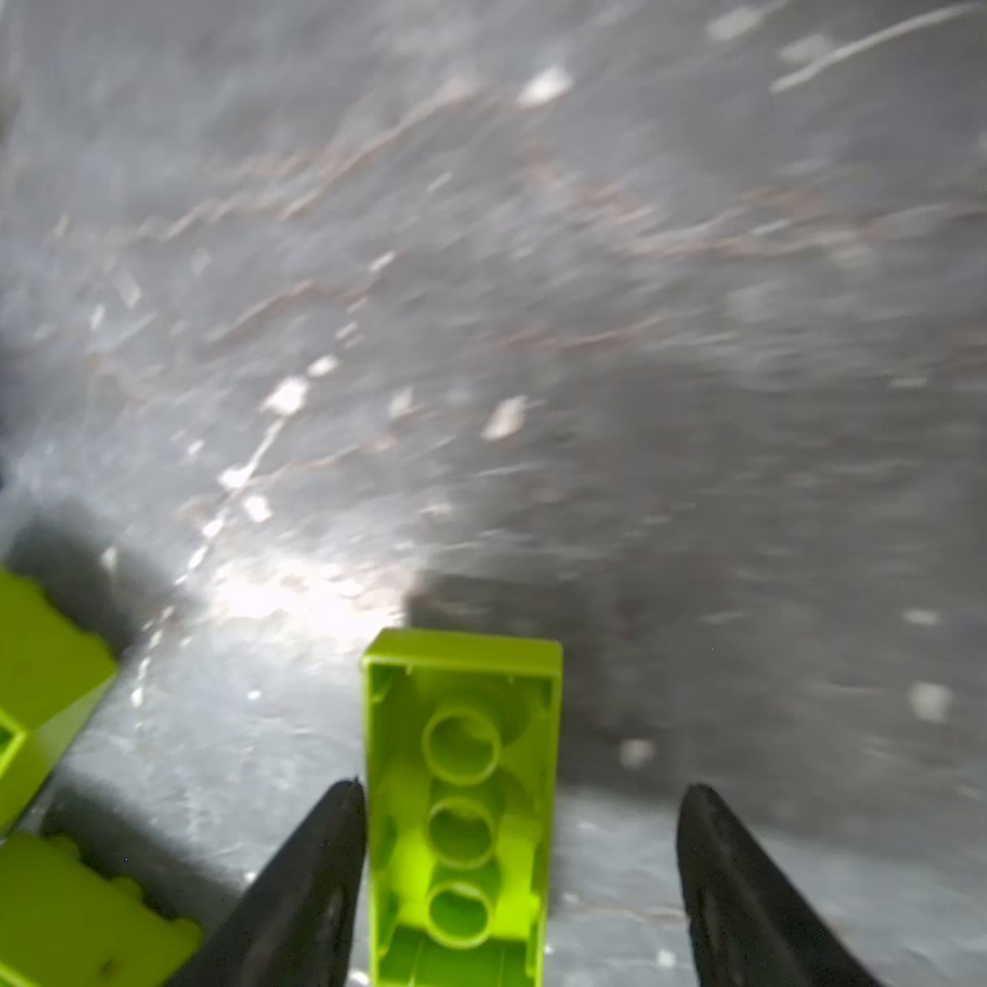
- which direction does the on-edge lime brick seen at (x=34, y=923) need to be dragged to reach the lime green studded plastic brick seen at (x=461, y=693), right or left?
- right
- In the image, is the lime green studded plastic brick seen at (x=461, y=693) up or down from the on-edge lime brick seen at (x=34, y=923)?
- up
